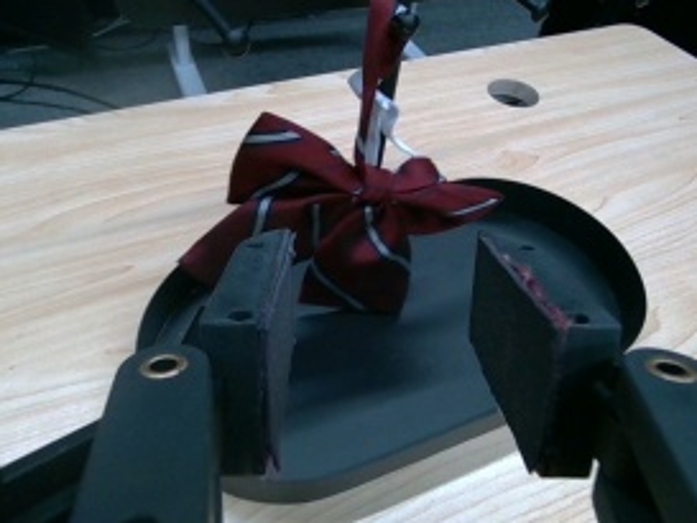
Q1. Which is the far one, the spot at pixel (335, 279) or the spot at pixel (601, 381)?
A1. spot at pixel (335, 279)

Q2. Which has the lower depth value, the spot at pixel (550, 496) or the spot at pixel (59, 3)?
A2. spot at pixel (550, 496)

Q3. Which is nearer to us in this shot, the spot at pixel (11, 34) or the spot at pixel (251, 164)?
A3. spot at pixel (251, 164)

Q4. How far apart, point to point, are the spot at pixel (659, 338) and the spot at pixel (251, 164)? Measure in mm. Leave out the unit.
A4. 273

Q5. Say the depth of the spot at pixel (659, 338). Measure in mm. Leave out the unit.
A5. 347

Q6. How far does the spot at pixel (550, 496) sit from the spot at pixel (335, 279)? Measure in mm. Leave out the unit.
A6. 150

